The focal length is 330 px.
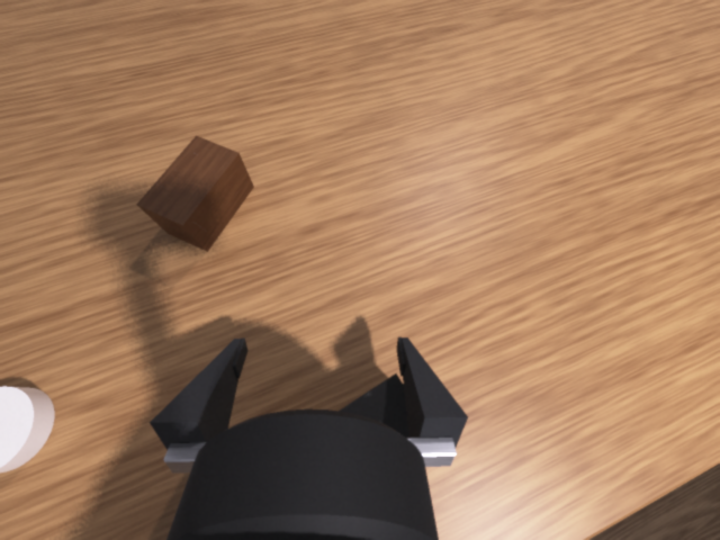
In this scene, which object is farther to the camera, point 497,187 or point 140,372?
point 497,187

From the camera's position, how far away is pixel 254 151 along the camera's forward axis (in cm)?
23.4

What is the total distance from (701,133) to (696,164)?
0.035 metres

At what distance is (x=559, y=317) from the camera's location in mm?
193

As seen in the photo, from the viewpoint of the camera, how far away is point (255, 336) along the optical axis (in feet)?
0.603

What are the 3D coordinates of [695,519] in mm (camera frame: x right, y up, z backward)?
(881, -654, -855)

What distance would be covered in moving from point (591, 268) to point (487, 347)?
0.088m

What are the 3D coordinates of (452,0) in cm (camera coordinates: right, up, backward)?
(8.8, 25.5, -30.9)

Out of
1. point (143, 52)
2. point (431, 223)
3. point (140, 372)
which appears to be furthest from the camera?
point (143, 52)

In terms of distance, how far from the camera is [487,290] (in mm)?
198

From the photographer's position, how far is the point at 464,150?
0.786 feet

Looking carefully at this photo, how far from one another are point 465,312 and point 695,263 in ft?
0.513

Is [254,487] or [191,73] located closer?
[254,487]

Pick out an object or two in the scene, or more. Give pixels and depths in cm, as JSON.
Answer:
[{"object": "block", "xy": [198, 192], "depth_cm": 18.1}, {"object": "cap", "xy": [23, 424], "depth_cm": 15.3}]

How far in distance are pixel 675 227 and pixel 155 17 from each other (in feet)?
1.455

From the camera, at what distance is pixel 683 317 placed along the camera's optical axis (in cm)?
19.4

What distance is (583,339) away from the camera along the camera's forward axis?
0.617ft

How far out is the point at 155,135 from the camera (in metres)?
0.237
